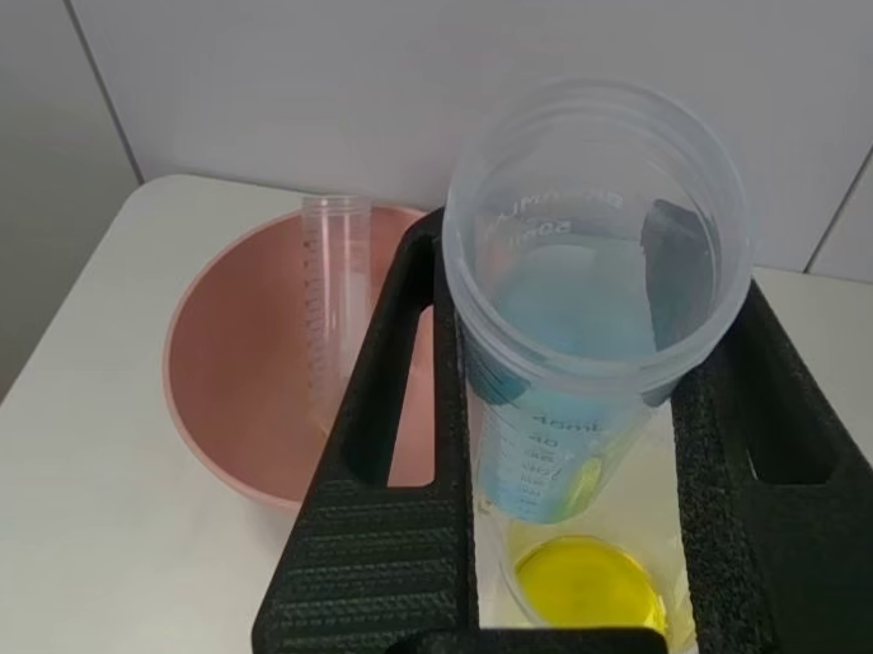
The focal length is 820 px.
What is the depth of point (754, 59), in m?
0.365
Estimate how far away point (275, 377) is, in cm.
39.8
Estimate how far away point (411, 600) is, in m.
0.069
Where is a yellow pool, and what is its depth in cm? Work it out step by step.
Pixel: (590, 588)
Edge pixels: (517, 577), (656, 588)
Size in pixels = √((656 - 517)² + (588 - 577)²) = 139 px
Physical size ≈ 6.1 cm
Depth = focal length · physical size / size in pixels = 820 · 6.1 / 139 = 36.0 cm
